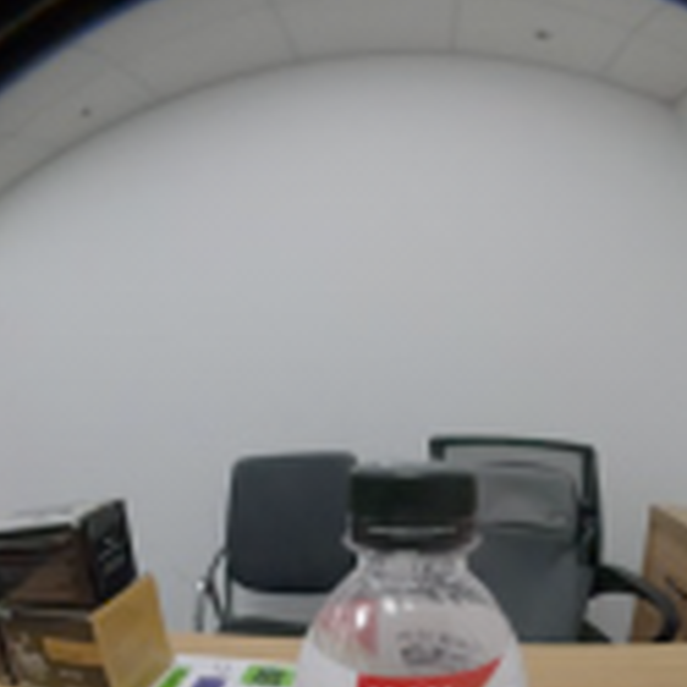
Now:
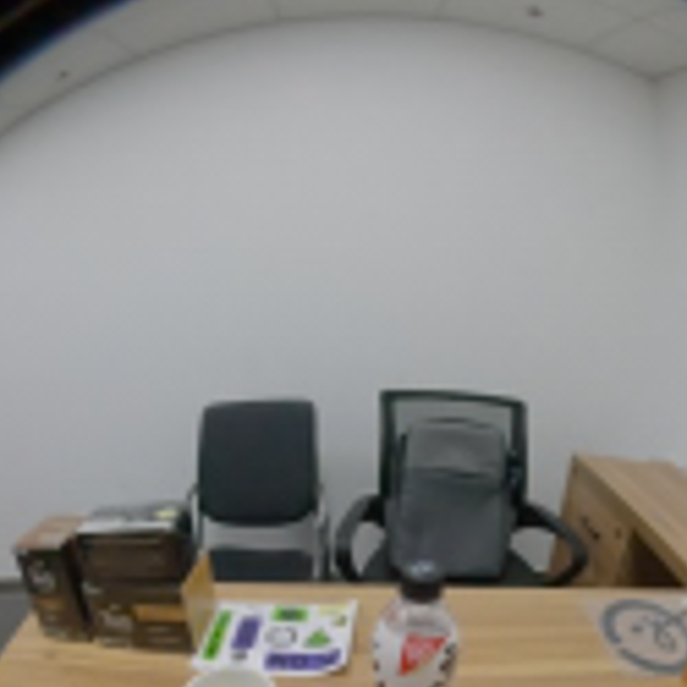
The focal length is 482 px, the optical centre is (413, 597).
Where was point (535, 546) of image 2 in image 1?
[615, 616]
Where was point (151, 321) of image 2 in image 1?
[183, 369]
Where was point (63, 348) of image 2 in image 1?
[93, 396]
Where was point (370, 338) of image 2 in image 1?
[419, 387]
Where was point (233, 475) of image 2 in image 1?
[265, 535]
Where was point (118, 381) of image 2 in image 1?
[149, 434]
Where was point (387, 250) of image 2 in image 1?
[431, 289]
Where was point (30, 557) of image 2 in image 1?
out of view
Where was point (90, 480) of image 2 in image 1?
hidden
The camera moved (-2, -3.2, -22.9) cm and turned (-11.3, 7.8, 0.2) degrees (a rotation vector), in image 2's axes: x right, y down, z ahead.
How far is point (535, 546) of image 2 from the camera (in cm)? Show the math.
Same point in image 1: (615, 616)
Lens distortion: too large to triangulate
Estimated depth ~ 196.0 cm
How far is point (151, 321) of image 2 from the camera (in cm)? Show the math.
Same point in image 1: (183, 369)
Lens distortion: too large to triangulate
Estimated depth ~ 128.2 cm
